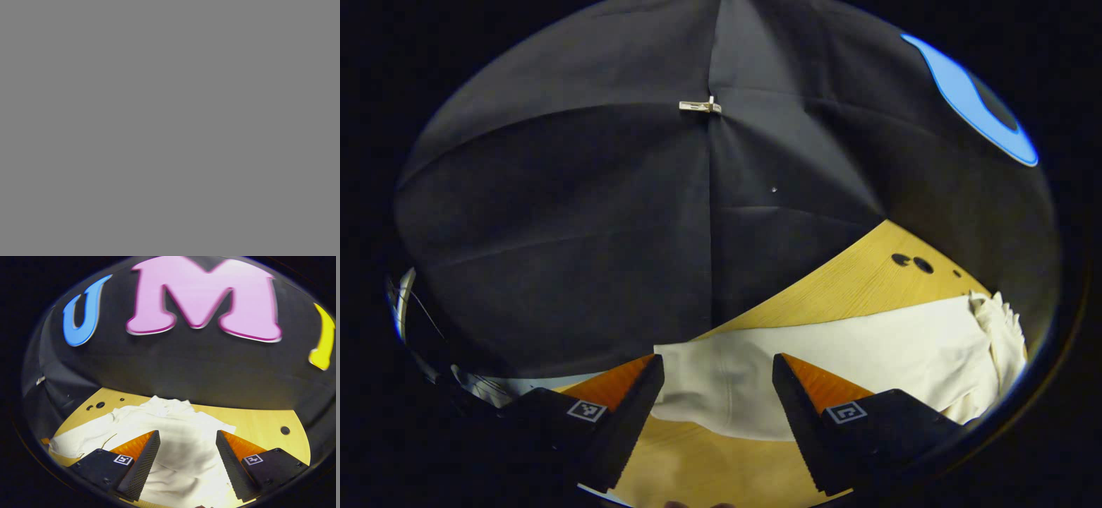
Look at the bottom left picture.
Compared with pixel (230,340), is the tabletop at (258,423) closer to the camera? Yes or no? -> No
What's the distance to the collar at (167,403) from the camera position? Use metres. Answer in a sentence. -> The collar at (167,403) has a depth from the camera of 0.476m.
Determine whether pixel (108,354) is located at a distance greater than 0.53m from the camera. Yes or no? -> No
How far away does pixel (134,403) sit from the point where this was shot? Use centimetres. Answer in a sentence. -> Measured from the camera, pixel (134,403) is 52.1cm away.
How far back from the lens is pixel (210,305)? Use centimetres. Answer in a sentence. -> The distance between the lens and pixel (210,305) is 17.9cm.
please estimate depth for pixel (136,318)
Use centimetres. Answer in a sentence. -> From where the picture was taken, pixel (136,318) is about 25.0cm away.
